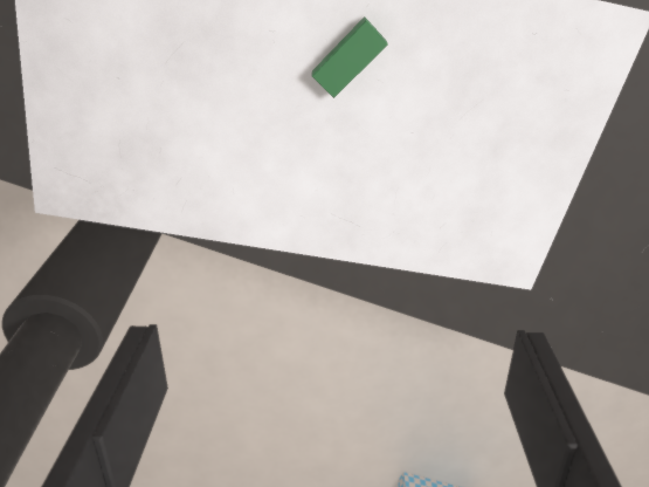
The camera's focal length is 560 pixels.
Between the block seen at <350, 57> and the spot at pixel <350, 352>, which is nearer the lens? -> The block seen at <350, 57>
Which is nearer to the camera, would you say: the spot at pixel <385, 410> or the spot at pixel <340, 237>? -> The spot at pixel <340, 237>
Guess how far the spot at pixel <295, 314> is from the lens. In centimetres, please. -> 160.4 cm
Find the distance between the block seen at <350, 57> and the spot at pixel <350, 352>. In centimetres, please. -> 136.6 cm
